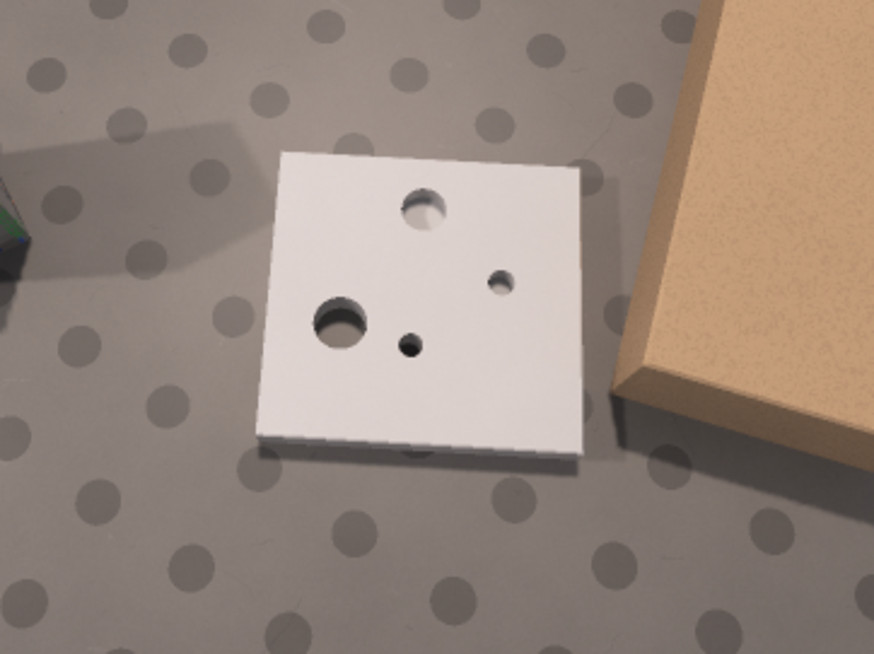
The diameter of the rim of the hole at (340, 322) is 14mm.
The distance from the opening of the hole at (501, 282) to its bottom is 6mm.
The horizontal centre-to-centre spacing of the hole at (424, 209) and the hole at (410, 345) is 36mm.
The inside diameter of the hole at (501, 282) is 7mm.
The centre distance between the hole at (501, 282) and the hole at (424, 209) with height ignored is 28mm.
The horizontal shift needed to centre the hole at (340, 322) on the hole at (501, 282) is 42mm.
